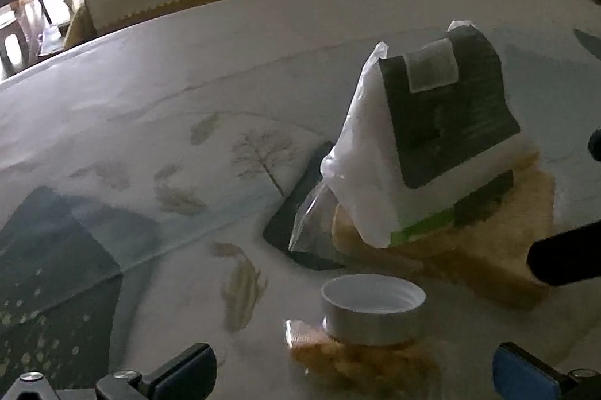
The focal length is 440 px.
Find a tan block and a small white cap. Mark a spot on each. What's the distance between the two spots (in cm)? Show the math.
Tan block: at (481, 247), depth ≈ 17.8 cm
Small white cap: at (373, 310), depth ≈ 15.1 cm
Gap across the image ≈ 5.2 cm
Depth gap = 17.8 - 15.1 = 2.7 cm
Straight-line distance = √(gap across the image² + depth gap²) = √(5.2² + 2.7²) = 5.9 cm
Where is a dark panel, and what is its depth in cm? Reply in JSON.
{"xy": [435, 138], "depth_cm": 15.2}
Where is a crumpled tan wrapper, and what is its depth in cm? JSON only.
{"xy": [366, 364], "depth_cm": 15.2}
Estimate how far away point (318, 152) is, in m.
0.247
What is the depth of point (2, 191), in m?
0.216
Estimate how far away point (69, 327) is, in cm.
16.6
